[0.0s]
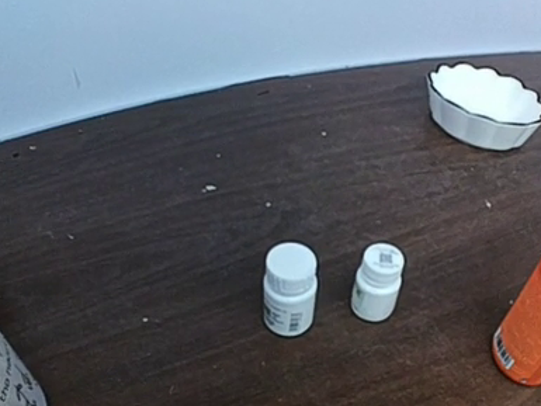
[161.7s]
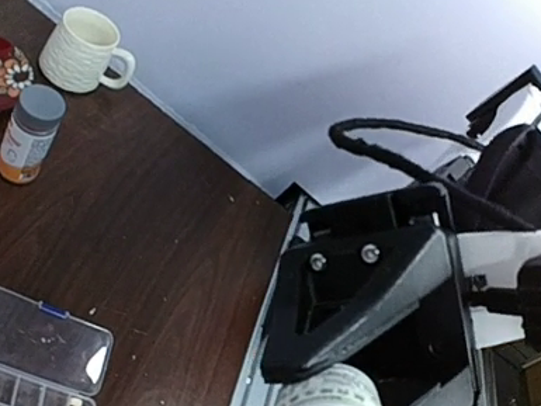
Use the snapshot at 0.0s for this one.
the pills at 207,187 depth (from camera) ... 413 mm
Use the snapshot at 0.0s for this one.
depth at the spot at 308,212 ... 389 mm
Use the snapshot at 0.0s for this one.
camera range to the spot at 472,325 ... 303 mm
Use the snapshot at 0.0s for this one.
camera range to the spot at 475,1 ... 648 mm
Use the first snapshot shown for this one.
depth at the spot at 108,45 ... 497 mm
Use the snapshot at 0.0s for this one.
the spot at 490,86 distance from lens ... 524 mm
